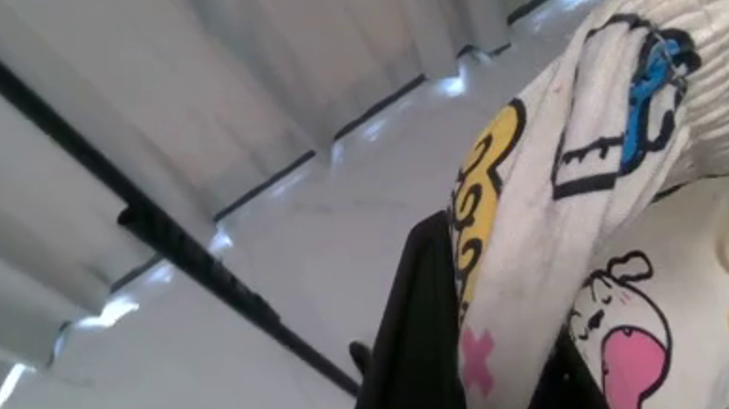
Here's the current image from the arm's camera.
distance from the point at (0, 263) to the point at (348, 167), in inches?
Just about 31.5in.
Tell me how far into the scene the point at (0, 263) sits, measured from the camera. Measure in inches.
Roughly 52.7in from the viewpoint.
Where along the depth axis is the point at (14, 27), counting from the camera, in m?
I'd say 1.100m.
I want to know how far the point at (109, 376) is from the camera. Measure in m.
1.456m, roughly.
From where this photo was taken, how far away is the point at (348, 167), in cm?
The point at (348, 167) sits about 157.8cm away.
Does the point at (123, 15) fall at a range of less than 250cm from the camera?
yes
